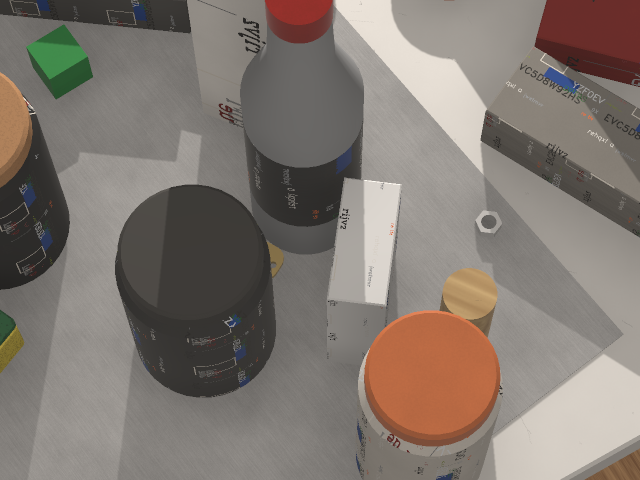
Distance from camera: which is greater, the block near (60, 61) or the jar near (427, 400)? the block
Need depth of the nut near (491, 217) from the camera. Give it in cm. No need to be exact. about 99cm
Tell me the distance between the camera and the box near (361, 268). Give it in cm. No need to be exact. about 88cm
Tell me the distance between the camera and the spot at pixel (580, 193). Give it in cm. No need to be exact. about 99cm
